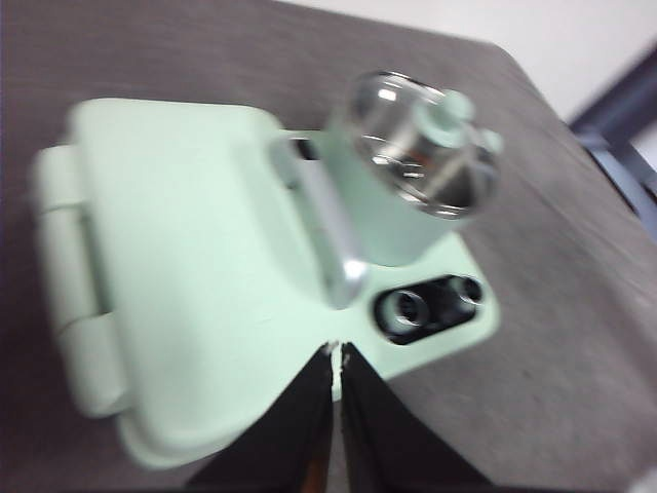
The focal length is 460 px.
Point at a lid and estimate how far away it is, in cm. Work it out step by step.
Location: (412, 130)
Opposite edges: (363, 77), (485, 199)
Size in the image = sqrt((485 - 363)**2 + (199 - 77)**2) = 173 px
Physical size ~ 15.0 cm
Distance from the camera = focal length * physical size / size in the image = 460 * 15.0 / 173 = 39.9 cm
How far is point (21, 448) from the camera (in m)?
0.28
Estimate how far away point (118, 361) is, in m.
0.26
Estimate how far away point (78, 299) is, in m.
0.27
